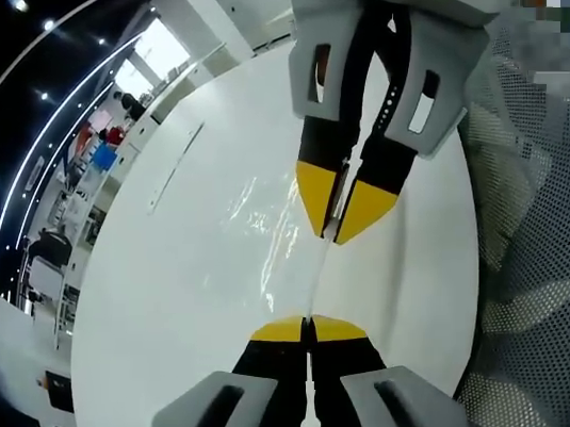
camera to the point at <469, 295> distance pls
About 12.3 centimetres.
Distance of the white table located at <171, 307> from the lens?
About 28.3 centimetres.
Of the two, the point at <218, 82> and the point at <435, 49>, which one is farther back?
The point at <218, 82>.
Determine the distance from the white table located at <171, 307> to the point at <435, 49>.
About 38.0 centimetres.
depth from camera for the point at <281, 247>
About 23.9 centimetres.
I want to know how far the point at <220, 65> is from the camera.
About 303.1 centimetres.
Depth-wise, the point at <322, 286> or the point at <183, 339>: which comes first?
The point at <322, 286>.
